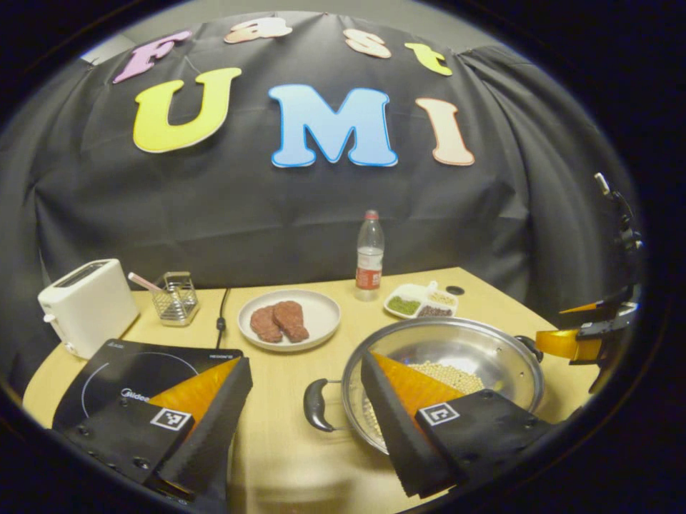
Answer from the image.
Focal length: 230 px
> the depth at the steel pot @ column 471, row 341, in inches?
11.9 inches.
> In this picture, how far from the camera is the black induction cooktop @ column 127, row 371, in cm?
16.9 centimeters.
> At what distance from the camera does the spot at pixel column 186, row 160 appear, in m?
0.434 meters.
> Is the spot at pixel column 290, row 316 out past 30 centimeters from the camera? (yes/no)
Yes.
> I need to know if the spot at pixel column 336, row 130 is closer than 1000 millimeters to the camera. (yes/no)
Yes.
